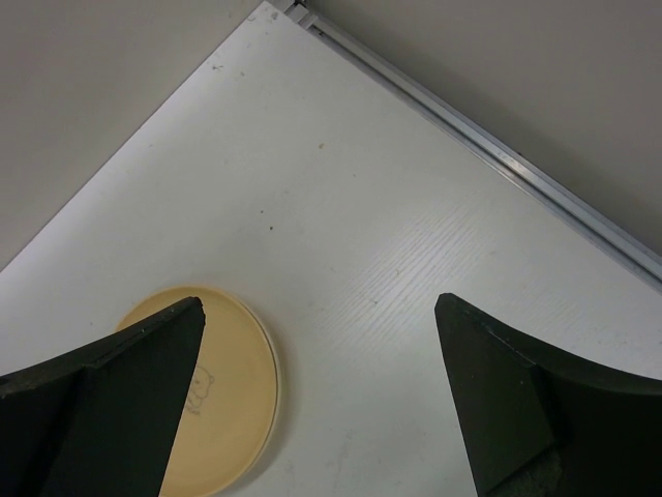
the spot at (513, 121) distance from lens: 40.3cm
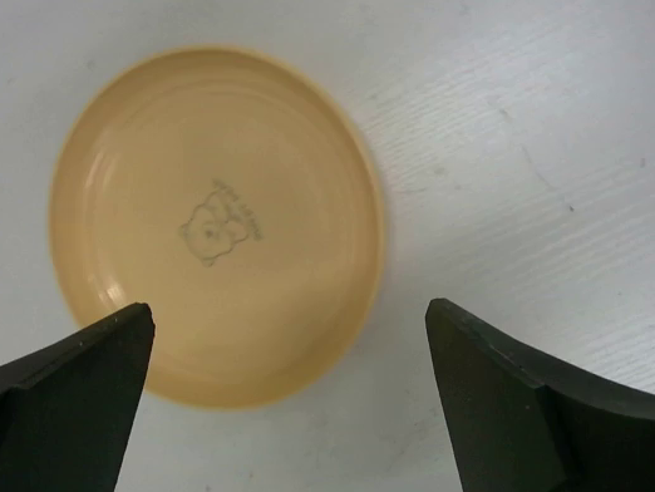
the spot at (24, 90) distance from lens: 30.6cm
